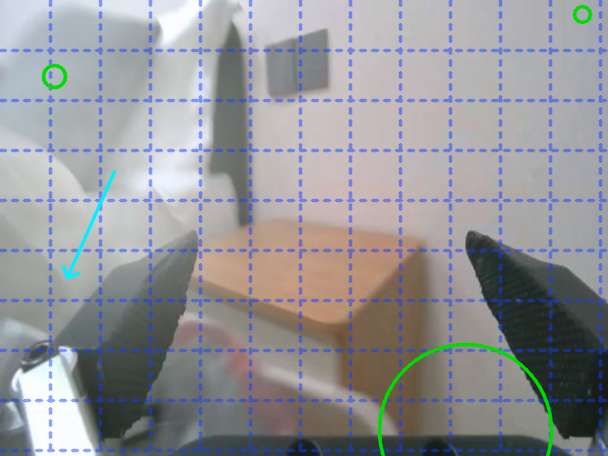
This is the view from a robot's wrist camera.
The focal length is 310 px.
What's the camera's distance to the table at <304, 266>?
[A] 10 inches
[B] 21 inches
B

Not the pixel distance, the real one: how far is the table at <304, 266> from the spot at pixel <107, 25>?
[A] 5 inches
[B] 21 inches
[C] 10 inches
B

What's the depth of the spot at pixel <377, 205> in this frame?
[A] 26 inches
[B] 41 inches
A

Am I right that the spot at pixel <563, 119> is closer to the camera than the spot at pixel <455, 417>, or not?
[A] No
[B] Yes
B

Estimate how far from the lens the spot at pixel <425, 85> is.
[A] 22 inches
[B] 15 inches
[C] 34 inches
A

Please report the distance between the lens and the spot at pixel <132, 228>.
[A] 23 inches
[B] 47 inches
A

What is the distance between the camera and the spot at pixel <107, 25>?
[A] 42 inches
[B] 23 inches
B

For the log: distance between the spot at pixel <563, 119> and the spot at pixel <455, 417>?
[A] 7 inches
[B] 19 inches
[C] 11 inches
B

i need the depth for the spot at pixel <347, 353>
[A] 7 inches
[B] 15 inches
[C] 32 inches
B

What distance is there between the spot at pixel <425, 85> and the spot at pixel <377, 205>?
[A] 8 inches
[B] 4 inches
A

